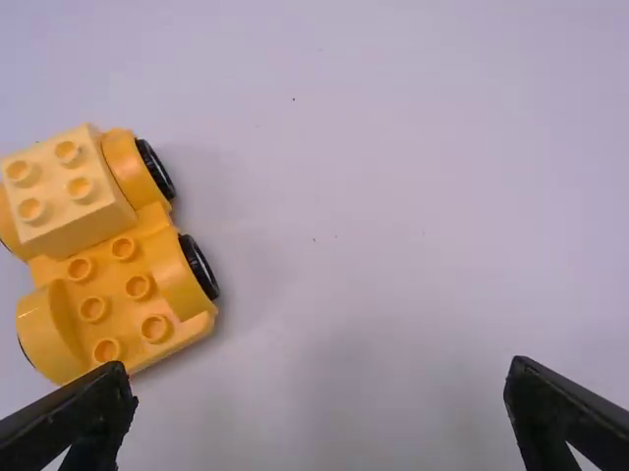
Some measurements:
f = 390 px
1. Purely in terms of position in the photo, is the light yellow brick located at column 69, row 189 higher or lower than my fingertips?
higher
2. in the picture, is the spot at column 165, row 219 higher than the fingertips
yes
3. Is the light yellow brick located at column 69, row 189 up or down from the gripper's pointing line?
up
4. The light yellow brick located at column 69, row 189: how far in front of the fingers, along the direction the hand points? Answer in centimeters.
4.8
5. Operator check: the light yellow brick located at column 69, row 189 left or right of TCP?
left
